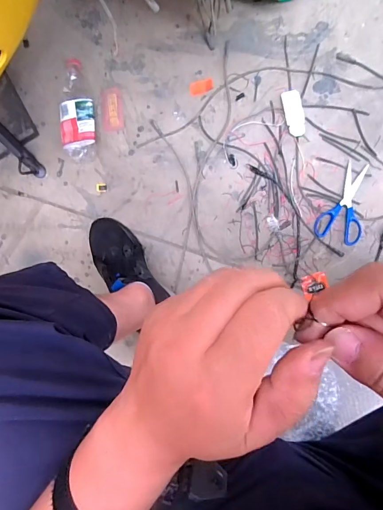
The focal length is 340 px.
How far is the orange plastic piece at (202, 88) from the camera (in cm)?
71.7
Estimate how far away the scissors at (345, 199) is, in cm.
68.1
